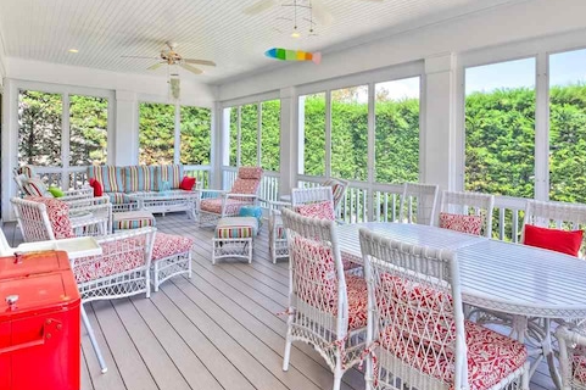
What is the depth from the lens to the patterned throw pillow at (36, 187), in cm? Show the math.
Opposite edges: (23, 179), (50, 195)
Actual size parallel to the image plane ≈ 35.5 cm
Size in the image = sqrt((50 - 23)^2 + (195 - 179)^2) = 31 px
Focal length ≈ 380 px
Depth = focal length * actual size / size in the image = 380 * 35.5 / 31 = 435.2 cm
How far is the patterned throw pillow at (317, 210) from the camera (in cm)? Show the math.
Opposite edges: (296, 211), (333, 206)
Actual size parallel to the image plane ≈ 33.8 cm
Size in the image = sqrt((333 - 296)^2 + (211 - 206)^2) = 37 px
Depth = focal length * actual size / size in the image = 380 * 33.8 / 37 = 347.1 cm
